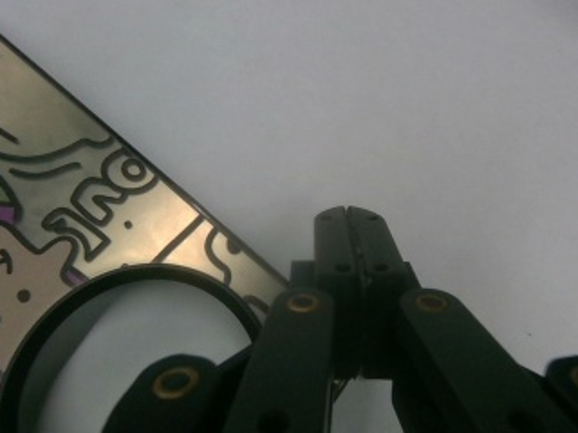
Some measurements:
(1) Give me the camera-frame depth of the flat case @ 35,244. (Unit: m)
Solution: 0.094m.
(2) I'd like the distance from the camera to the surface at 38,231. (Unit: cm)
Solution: 9.6cm.
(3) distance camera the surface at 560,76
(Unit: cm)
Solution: 16.8cm.
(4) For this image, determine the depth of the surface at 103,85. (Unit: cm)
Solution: 12.7cm.
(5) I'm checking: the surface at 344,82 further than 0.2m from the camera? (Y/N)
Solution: N.
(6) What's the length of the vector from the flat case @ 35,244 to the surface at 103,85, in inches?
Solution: 2.3in.
